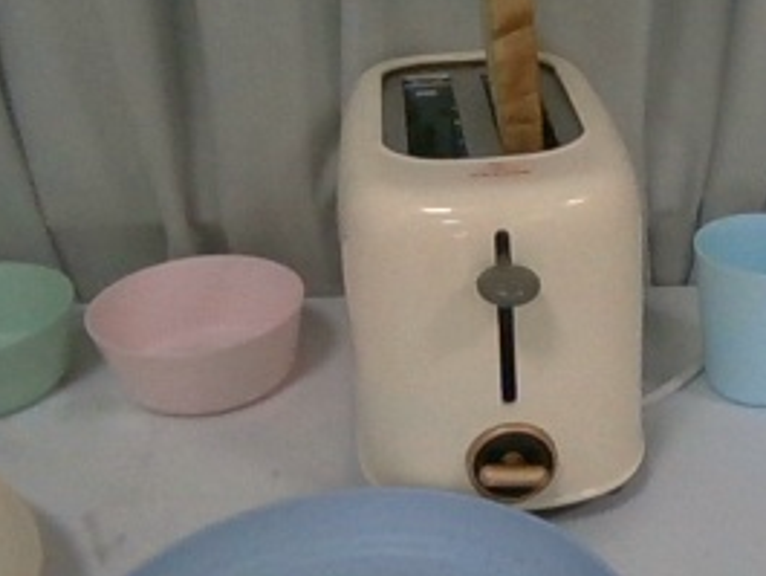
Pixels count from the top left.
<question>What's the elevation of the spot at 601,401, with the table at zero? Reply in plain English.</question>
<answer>Its height is 63 millimeters.</answer>
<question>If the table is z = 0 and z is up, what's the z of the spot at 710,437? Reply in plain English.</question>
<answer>It's 0 millimeters up.</answer>
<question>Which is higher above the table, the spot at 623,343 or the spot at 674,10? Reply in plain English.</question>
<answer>The spot at 674,10 is higher.</answer>
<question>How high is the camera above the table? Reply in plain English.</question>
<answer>The camera is at 339 millimeters.</answer>
